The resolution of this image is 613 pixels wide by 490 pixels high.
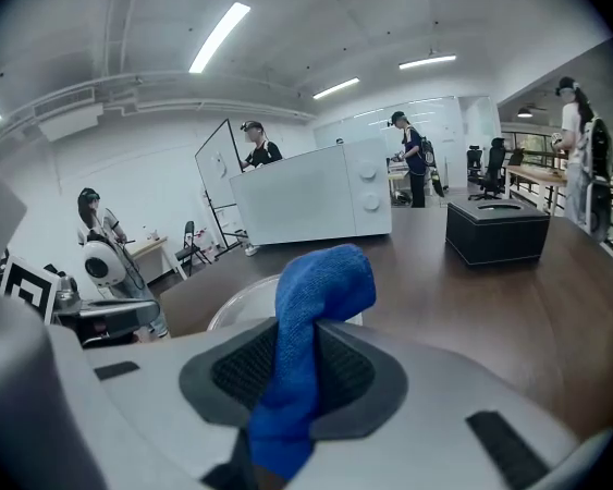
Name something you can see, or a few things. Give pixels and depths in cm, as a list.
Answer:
- cloth (309, 309): 9.8 cm
- plate (231, 306): 30.0 cm

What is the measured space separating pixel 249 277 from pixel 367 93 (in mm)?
5463

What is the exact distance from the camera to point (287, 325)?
9.4 centimetres

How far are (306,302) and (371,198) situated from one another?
0.353 metres

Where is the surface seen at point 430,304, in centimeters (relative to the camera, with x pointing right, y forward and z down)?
(18.9, 21.3, 9.1)

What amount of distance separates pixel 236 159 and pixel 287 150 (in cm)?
333.5

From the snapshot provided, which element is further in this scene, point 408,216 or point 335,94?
point 335,94

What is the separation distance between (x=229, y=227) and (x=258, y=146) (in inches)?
68.48

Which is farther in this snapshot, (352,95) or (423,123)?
(352,95)

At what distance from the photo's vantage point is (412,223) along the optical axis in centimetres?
46.6

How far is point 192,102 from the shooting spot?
1.913 meters

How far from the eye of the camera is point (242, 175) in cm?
44.8

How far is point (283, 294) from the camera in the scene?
0.107 m

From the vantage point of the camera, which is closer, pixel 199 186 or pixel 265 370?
pixel 265 370

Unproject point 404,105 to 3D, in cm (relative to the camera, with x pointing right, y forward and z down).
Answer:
(255.5, 302.8, -349.2)

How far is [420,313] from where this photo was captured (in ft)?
0.676

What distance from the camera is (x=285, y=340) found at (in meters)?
0.094

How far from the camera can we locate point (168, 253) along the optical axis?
229.8 cm
